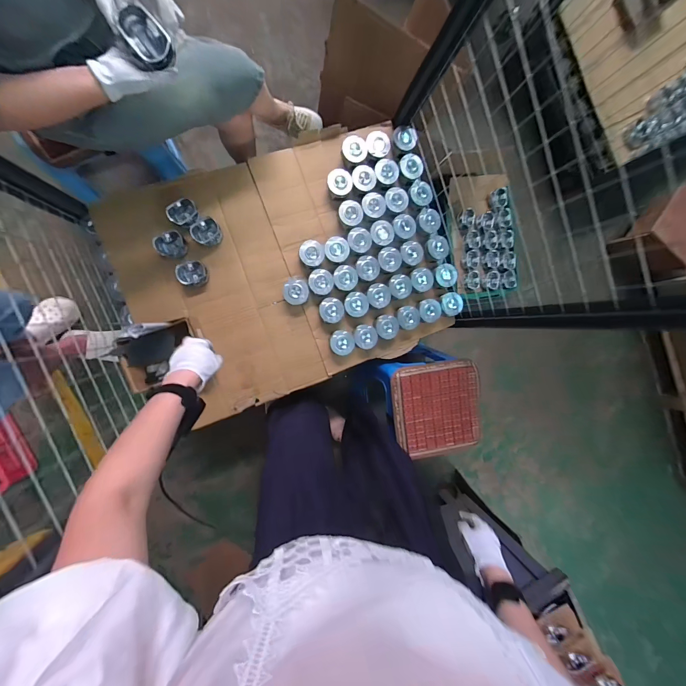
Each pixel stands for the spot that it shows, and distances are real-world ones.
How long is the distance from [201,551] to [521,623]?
116.2cm

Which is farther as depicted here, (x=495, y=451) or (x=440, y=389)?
(x=495, y=451)

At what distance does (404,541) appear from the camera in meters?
0.480

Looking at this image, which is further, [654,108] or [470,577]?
[654,108]

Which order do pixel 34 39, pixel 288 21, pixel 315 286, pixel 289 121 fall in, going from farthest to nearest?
pixel 288 21
pixel 289 121
pixel 315 286
pixel 34 39

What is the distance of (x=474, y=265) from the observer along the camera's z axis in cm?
129.2

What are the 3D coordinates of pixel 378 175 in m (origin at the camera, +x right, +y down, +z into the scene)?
(0.107, -0.498, 0.928)

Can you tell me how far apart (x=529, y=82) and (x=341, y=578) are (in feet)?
2.671

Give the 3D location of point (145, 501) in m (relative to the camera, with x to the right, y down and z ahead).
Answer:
(-0.230, 0.185, 0.363)

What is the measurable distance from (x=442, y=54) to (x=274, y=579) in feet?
3.296

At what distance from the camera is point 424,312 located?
98.1 cm

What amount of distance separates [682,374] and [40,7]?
210.9 cm

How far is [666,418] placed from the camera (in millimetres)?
1381

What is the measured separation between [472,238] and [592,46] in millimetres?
654

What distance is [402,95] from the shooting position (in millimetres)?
857

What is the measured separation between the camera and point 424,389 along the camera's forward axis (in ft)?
3.092

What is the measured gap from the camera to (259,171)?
0.904 meters

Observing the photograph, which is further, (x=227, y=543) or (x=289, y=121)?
(x=227, y=543)

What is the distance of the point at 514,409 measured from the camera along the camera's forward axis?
1.537 m

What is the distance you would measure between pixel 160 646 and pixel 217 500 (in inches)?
47.69

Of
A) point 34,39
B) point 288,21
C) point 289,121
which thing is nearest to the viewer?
point 34,39

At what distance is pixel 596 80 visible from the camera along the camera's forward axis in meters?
1.038

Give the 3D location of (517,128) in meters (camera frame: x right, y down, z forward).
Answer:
(0.343, -0.421, 0.611)
